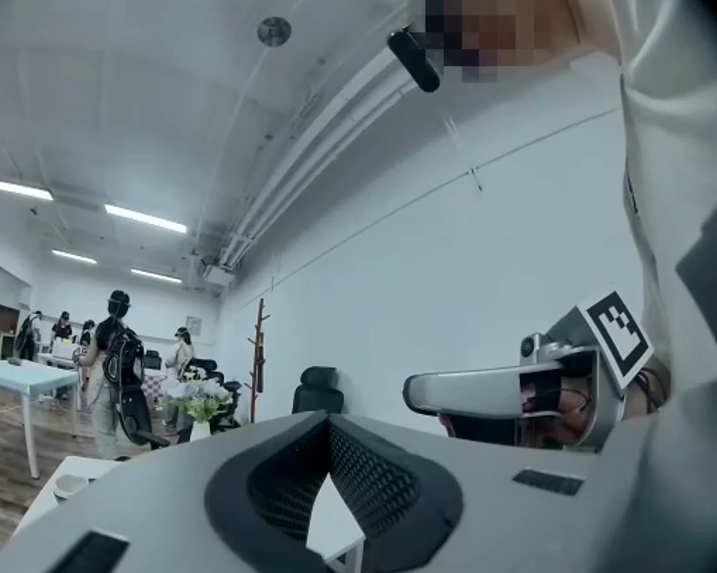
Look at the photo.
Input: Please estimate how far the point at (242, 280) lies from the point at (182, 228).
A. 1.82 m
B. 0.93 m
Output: A.
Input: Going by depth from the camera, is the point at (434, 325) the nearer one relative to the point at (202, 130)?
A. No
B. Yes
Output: B.
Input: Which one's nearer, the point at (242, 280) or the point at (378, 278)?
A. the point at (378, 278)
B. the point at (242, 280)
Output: A.
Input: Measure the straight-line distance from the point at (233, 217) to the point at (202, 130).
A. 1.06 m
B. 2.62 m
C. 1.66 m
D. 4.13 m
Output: C.
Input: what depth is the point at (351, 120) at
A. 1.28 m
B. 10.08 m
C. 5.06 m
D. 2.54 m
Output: A.
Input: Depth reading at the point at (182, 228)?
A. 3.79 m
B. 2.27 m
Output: B.
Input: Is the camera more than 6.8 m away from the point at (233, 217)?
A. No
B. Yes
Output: A.
